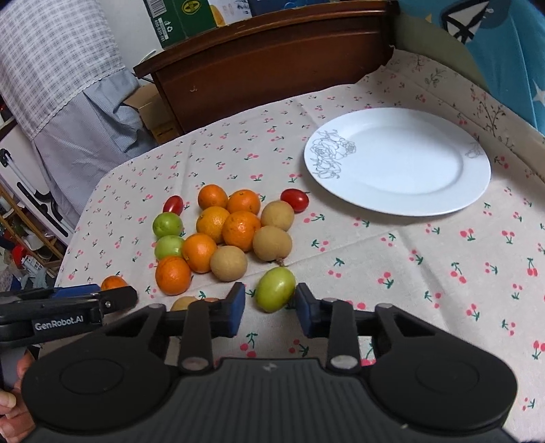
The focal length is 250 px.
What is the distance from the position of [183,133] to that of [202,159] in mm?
205

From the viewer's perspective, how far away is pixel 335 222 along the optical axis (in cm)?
20.6

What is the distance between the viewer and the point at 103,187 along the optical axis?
394 mm

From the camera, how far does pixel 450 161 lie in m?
0.207

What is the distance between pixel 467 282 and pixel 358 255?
0.086m

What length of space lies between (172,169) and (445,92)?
396 millimetres

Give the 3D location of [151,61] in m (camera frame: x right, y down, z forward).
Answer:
(-0.213, -0.304, 0.351)

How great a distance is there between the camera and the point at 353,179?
0.733ft

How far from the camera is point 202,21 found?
1.005 feet

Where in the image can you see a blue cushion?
[503, 51]

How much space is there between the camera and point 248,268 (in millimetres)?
198

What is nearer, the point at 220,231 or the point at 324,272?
the point at 324,272

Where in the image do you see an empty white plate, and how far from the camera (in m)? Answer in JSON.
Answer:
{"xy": [473, 177], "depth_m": 0.177}

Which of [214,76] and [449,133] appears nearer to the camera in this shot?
[449,133]

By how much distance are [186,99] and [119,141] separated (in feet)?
0.906

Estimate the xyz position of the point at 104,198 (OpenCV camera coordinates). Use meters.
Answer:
(-0.279, -0.053, 0.367)

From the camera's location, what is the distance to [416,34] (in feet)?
0.827

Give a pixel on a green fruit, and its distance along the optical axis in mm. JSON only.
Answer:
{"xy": [275, 289], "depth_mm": 160}

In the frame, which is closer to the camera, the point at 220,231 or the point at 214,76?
the point at 220,231

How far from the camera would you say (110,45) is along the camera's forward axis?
47.2cm
